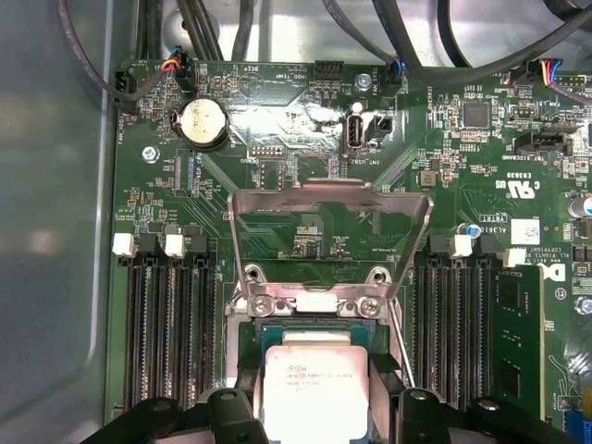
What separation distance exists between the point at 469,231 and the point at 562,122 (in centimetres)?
7.1

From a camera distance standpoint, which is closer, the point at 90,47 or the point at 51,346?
the point at 51,346

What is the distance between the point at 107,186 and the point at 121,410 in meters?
0.10

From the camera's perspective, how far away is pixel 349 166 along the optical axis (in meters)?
0.17

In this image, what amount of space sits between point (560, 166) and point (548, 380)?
9.7 centimetres

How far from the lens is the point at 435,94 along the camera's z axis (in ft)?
0.55

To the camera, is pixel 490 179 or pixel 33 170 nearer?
pixel 33 170

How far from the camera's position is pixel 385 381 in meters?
0.12

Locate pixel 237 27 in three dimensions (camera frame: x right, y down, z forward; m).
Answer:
(-0.030, -0.101, 0.185)

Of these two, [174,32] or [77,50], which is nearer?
[77,50]

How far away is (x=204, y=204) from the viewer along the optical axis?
16.3 centimetres

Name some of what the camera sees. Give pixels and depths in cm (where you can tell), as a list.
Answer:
- coin battery [204,121]: 15.9 cm
- cpu [314,392]: 14.6 cm
- raised load plate [328,198]

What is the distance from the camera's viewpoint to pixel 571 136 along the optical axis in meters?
0.17

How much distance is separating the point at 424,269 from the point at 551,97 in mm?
101

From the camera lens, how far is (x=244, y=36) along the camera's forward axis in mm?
182

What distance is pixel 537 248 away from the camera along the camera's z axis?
16.5cm

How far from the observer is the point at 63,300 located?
0.13m

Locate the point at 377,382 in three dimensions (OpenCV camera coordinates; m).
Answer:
(0.029, 0.055, 0.129)
